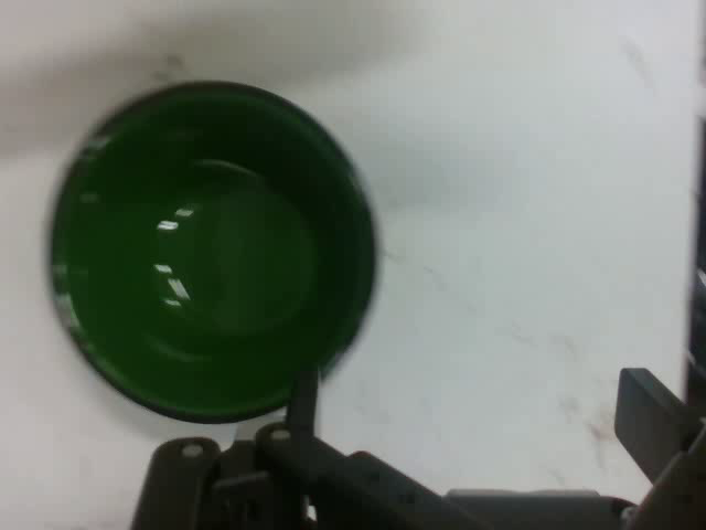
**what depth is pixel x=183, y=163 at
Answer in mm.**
345 millimeters

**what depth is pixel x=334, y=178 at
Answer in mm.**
322 millimeters

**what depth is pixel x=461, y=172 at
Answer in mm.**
359 millimeters

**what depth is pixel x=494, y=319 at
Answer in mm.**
355 millimeters

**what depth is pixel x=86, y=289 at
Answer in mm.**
328 millimeters

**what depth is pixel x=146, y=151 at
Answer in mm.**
326 millimeters

